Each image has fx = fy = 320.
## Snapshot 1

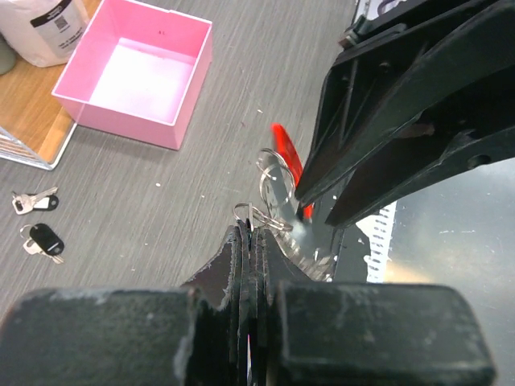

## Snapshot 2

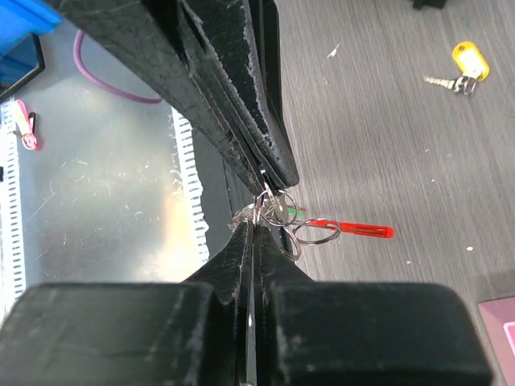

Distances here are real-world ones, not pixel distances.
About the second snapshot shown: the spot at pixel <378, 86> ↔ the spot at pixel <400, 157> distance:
0.091 m
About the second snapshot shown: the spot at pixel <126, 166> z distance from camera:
0.485 m
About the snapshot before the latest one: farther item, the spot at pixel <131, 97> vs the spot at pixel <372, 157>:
the spot at pixel <131, 97>
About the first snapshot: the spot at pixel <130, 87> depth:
0.461 m
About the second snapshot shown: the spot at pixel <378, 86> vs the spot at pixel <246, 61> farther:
the spot at pixel <378, 86>
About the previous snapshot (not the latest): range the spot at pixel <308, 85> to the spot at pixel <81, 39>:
0.324 m
